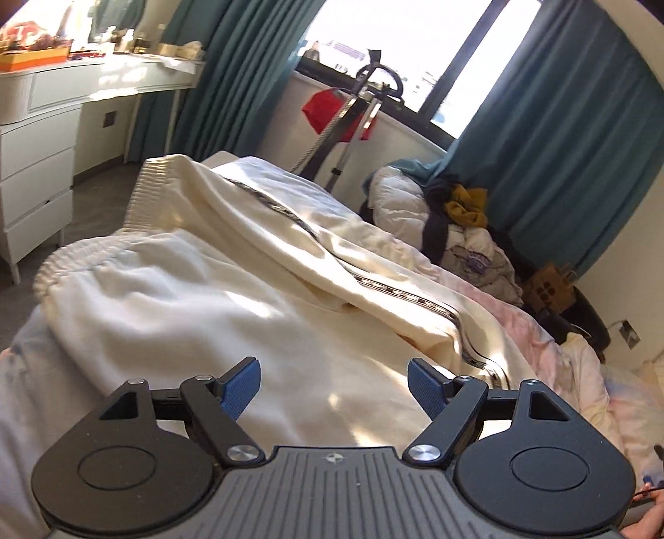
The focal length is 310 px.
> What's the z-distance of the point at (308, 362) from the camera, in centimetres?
Looking through the camera, the point at (308, 362) is about 33.9 centimetres away.
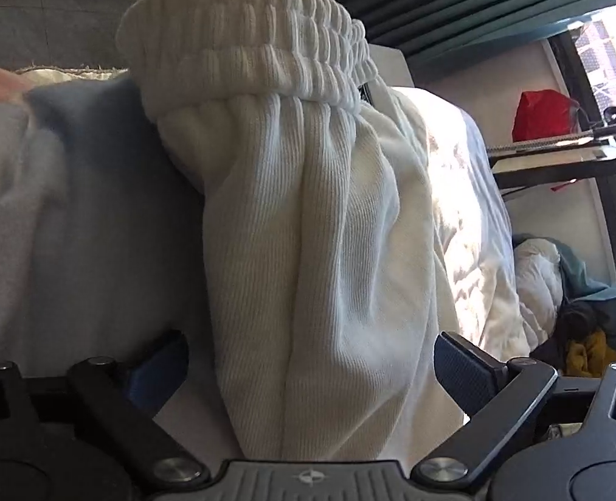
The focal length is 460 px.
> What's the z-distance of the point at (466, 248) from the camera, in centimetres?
Looking through the camera, the point at (466, 248) is about 51.0 centimetres away.
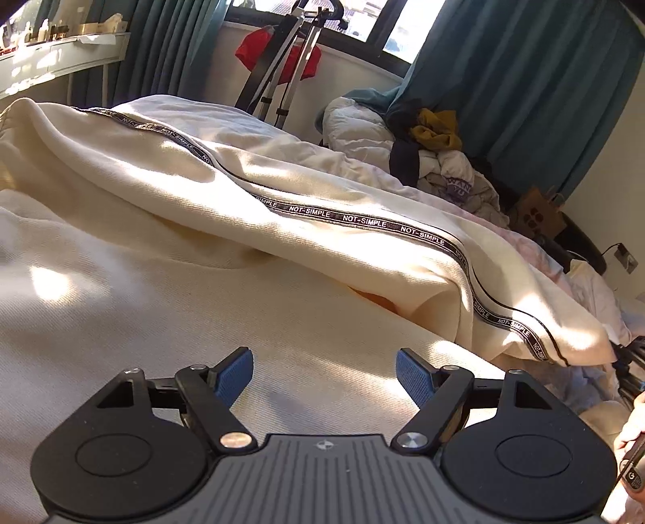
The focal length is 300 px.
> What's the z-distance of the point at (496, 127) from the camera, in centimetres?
Looking through the camera, the point at (496, 127) is about 132.0 centimetres away.
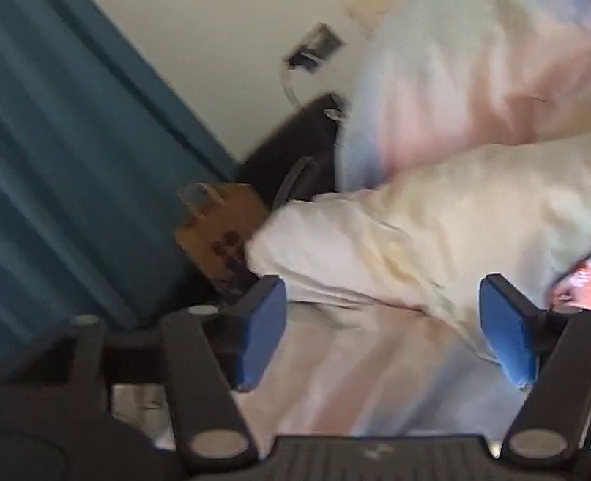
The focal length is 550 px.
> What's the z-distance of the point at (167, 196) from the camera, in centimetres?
Looking through the camera, the point at (167, 196) is about 194.0 centimetres away.
